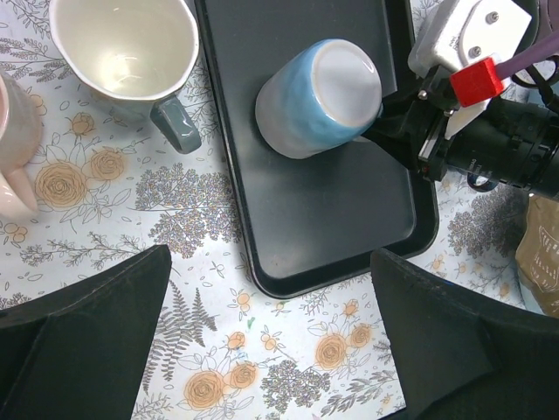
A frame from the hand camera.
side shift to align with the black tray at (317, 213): Right 5.0 cm.
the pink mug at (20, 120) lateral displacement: Left 16.7 cm.
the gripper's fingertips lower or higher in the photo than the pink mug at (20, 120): Lower.
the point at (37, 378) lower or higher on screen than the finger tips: Lower.
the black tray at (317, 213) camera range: 37.8 cm.
